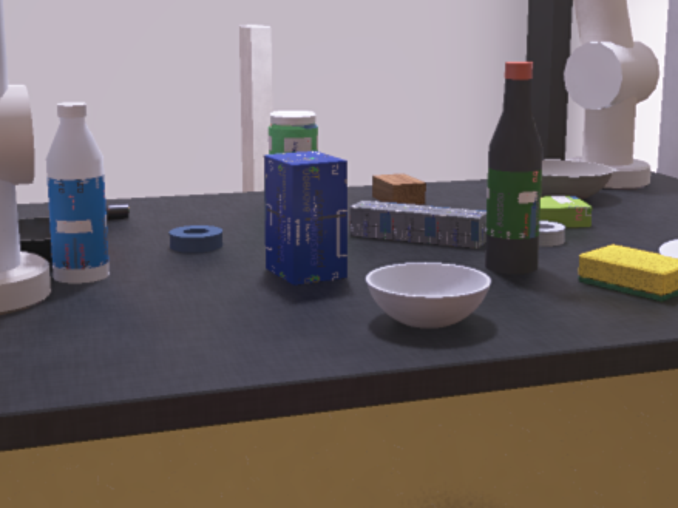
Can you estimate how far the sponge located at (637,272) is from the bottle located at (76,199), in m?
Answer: Around 0.587 m.
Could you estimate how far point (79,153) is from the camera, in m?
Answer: About 1.042 m.
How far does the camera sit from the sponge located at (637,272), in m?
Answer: Roughly 1.013 m.
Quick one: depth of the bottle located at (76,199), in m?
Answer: 1.049 m from the camera.
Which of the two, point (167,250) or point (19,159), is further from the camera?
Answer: Point (167,250) is deeper.
